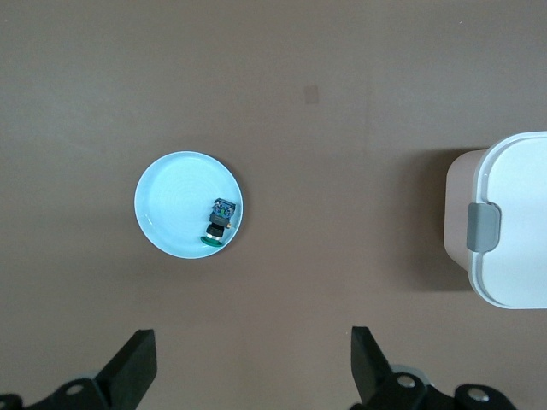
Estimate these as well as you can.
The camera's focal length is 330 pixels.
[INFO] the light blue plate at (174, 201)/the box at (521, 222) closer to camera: box
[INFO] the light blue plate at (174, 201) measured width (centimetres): 18.5
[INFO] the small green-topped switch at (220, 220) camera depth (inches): 21.7
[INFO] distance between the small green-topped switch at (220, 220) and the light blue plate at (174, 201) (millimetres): 93
